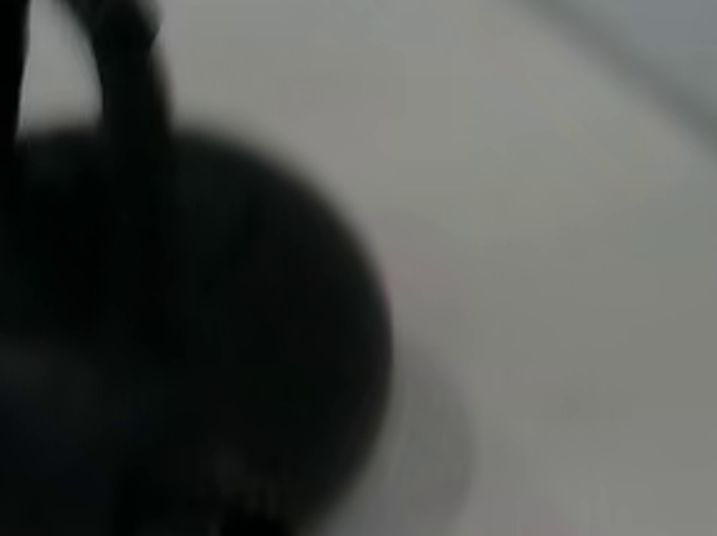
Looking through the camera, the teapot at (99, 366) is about 12.6 in away.
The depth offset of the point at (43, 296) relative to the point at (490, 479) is -2.9 in.
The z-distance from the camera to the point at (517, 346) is 17.2 in.
